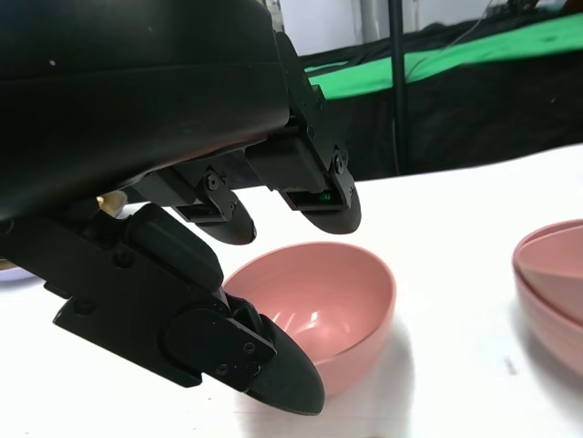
So which is further, the spot at pixel <539, 332> or the side bowl at <328, 306>? Return JSON.
Answer: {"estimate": "side bowl at <328, 306>"}
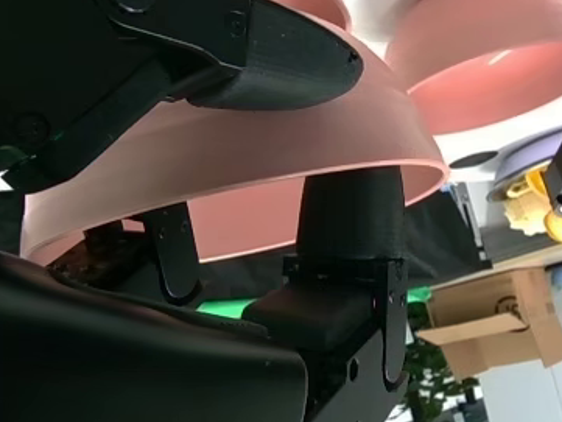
So which is further, the cardboard box at <489, 324> or the spot at pixel <537, 36>? Return JSON.
Answer: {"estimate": "cardboard box at <489, 324>"}
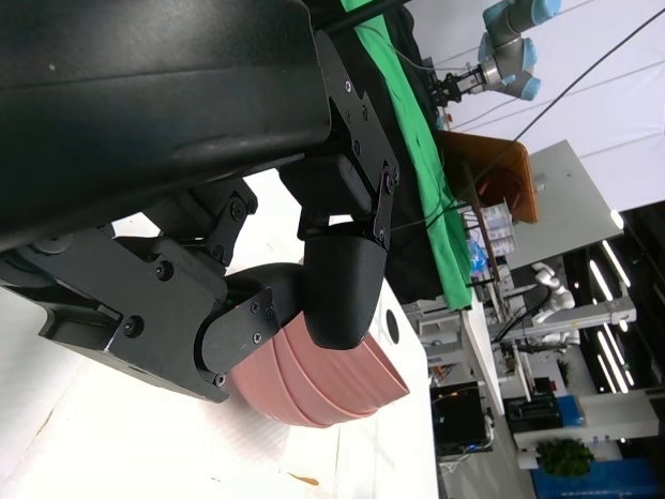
So which is further, the spot at pixel <25, 347> or the bowls at <323, 380>? Return JSON.
Answer: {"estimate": "bowls at <323, 380>"}
